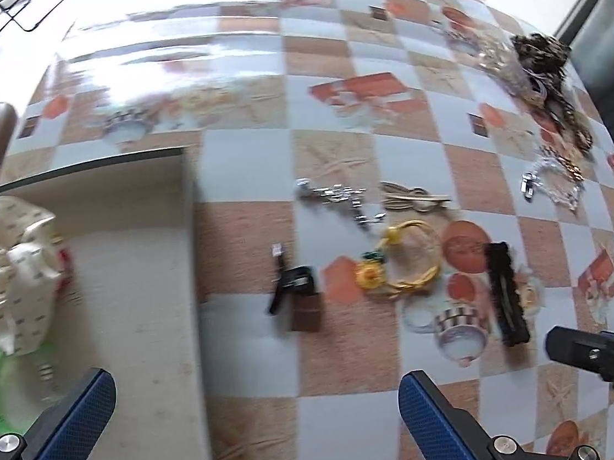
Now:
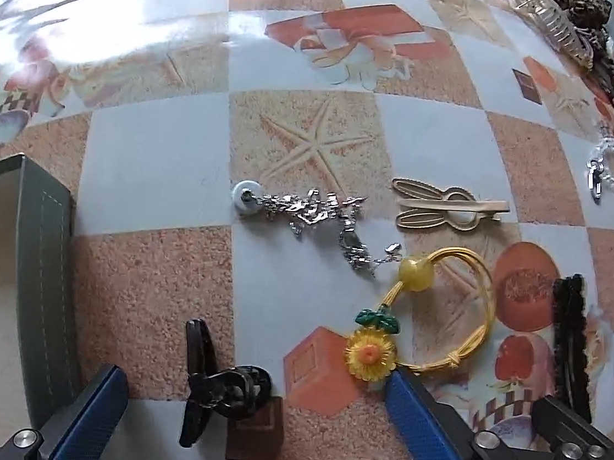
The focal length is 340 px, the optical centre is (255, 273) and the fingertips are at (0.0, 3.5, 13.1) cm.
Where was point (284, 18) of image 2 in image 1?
[319, 83]
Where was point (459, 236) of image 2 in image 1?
[420, 214]
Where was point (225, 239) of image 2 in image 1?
[290, 208]
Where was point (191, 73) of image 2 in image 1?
[264, 114]
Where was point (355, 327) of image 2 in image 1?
[362, 259]
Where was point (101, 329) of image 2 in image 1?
[216, 253]
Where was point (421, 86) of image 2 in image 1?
[401, 129]
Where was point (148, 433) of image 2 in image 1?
[240, 315]
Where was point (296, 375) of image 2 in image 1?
[329, 281]
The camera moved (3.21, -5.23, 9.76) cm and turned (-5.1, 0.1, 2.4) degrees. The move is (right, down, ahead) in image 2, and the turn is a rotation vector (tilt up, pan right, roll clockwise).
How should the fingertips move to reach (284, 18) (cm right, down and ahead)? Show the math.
Same point in image 1: (319, 83)
Lens distortion: too large to triangulate
Depth ≈ 14.4 cm
Right of the camera ≈ 1.6 cm
Down from the camera ≈ -13.7 cm
Offset = (right, down, depth) - fingertips = (1.6, -13.7, 14.4) - (0.0, 3.5, 13.1) = (1.6, -17.2, 1.3) cm
Between the fingers? no
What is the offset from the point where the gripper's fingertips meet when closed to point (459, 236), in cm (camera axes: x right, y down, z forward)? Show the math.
Same point in image 1: (420, 214)
Lens distortion: too large to triangulate
Depth ≈ 12.3 cm
Right of the camera ≈ 8.5 cm
Down from the camera ≈ -1.6 cm
Offset = (right, down, depth) - fingertips = (8.5, -1.6, 12.3) - (0.0, 3.5, 13.1) = (8.5, -5.1, -0.8) cm
Between the fingers? no
